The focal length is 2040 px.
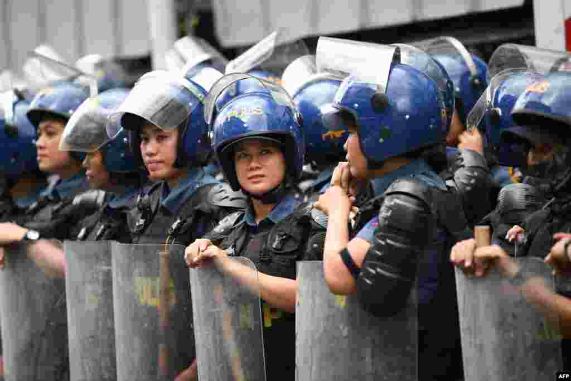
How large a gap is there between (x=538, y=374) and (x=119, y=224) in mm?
6157

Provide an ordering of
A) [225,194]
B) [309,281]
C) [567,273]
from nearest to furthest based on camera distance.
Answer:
1. [567,273]
2. [309,281]
3. [225,194]

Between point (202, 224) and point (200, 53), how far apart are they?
16.2 ft

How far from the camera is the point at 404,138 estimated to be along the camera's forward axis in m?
7.55

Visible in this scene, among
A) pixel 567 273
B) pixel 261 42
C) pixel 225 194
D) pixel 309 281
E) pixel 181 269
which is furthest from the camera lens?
pixel 261 42

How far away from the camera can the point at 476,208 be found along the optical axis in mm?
10156

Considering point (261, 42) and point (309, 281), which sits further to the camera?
point (261, 42)

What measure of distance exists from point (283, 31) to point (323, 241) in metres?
7.41

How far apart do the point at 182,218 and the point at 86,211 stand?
3322mm

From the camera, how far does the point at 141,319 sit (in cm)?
869

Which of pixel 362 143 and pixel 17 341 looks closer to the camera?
pixel 362 143

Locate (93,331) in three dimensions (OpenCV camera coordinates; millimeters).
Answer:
(-923, 675, 9789)

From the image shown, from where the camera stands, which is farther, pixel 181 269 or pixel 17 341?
pixel 17 341

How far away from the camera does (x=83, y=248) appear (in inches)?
387

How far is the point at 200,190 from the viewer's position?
1063 centimetres

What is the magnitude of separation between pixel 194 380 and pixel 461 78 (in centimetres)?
382

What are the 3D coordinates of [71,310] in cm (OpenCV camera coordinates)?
(-105, 59, 1001)

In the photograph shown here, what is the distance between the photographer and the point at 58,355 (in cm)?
1118

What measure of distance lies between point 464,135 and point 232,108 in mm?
2328

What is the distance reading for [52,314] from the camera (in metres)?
11.1

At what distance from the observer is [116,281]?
897cm

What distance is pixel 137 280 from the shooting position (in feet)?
28.5

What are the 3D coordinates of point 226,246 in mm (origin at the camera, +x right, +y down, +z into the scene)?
(-264, 250, 9055)
